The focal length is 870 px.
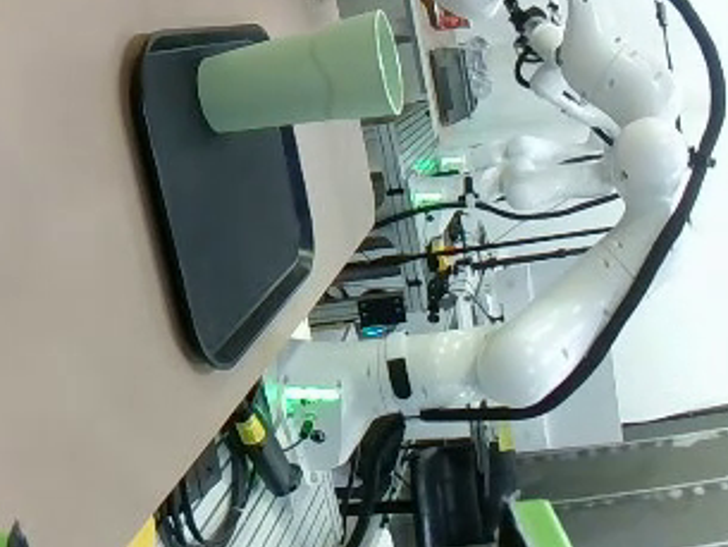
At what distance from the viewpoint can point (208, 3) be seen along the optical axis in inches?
29.18

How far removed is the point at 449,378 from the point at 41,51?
0.804 meters

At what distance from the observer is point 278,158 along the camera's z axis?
0.859 m

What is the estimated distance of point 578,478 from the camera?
14.888ft

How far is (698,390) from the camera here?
13.343 feet

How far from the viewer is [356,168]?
1233 millimetres

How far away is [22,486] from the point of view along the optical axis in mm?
411

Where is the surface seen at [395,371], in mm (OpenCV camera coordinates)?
(43, 133, 1173)

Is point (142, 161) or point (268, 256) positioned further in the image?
point (268, 256)

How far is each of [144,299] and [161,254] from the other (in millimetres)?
43

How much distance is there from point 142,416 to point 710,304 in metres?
3.736

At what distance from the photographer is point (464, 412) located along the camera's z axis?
119.9 cm

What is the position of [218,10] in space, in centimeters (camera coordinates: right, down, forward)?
(-13.3, -24.3, 76.6)

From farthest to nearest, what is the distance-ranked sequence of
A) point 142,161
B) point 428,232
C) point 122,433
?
point 428,232 > point 142,161 > point 122,433

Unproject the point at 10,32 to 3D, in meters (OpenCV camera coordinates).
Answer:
(-0.196, -0.134, 0.441)

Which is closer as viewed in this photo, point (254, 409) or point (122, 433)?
point (122, 433)

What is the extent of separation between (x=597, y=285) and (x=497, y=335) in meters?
0.154

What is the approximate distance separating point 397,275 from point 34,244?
2.299 metres

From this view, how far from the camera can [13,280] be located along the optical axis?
1.400ft

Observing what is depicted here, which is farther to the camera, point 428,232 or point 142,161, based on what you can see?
point 428,232

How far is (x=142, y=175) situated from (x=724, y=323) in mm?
3824

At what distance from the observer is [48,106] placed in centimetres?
47.5

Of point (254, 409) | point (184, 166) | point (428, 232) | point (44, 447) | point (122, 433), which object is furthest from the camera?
point (428, 232)
